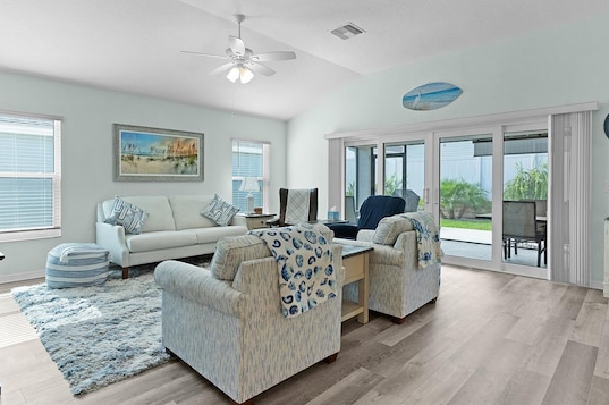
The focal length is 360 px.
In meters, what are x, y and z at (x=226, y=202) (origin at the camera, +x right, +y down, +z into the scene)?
(-1.30, -0.01, 6.03)

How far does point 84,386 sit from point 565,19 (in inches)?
218

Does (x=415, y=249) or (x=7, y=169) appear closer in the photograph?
(x=415, y=249)

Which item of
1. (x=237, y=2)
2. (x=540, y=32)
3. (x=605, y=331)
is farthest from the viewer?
(x=540, y=32)

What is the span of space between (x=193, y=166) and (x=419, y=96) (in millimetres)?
3746

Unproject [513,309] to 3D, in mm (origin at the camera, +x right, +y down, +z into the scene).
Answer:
(1958, 994, 3437)

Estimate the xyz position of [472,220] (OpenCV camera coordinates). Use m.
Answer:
(2.36, 0.25, 5.09)

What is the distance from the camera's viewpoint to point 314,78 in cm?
580

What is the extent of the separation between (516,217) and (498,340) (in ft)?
8.20

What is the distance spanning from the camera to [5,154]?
14.0 feet

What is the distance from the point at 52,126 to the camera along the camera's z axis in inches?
181

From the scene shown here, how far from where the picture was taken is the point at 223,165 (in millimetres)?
6426

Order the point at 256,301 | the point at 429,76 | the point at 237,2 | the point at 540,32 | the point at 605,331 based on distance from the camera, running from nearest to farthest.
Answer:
the point at 256,301
the point at 605,331
the point at 237,2
the point at 540,32
the point at 429,76

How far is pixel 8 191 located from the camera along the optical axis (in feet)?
14.2

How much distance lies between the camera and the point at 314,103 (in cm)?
680

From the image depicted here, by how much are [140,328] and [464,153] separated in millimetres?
4497

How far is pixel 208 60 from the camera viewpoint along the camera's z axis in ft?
15.6

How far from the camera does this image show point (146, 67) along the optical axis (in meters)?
4.59

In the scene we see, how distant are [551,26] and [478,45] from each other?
82 cm

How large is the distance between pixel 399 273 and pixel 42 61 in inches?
176

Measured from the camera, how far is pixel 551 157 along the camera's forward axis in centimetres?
425

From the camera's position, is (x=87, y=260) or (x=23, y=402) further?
(x=87, y=260)

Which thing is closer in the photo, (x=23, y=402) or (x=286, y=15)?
(x=23, y=402)
